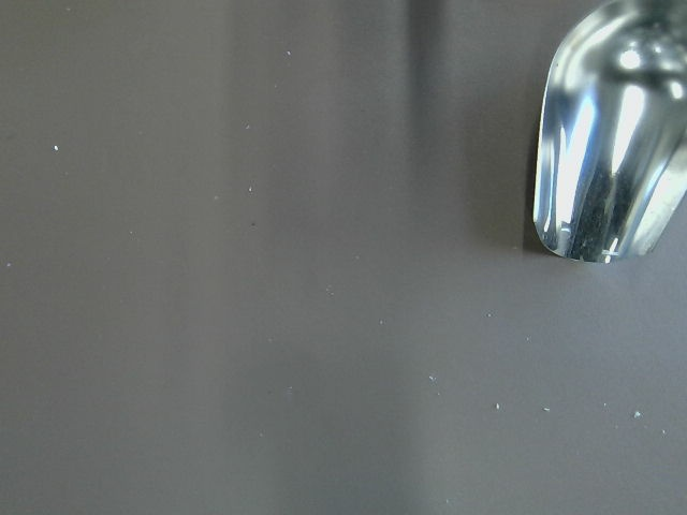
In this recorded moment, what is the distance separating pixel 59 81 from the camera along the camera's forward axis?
35.2cm

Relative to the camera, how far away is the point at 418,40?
324 millimetres

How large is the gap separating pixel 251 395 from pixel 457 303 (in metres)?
0.145

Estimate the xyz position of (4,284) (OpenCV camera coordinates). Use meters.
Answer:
(-0.238, 0.020, 0.347)

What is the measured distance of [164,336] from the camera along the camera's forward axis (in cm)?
33.1

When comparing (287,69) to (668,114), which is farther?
(287,69)

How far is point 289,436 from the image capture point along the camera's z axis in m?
0.317

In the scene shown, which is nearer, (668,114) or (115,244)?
(668,114)

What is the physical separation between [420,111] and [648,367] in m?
0.210

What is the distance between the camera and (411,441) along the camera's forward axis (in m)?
0.308

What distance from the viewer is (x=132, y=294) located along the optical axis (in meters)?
0.336

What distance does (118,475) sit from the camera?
1.077 ft

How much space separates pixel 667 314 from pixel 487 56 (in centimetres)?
19.3

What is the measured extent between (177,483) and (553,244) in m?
0.281

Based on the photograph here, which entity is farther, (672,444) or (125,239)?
(125,239)

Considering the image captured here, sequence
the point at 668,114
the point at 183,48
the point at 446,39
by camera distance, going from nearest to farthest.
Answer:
the point at 668,114
the point at 446,39
the point at 183,48

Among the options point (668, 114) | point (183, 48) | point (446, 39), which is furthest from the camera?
point (183, 48)

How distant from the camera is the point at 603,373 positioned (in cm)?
29.8

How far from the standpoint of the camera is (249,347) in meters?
0.324

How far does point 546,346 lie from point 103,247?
0.975ft

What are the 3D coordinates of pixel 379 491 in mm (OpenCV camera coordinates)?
(22, 147, 309)

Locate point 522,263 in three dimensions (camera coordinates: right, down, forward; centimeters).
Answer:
(11.0, 0.5, 30.8)

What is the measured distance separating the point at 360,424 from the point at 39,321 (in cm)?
23.1
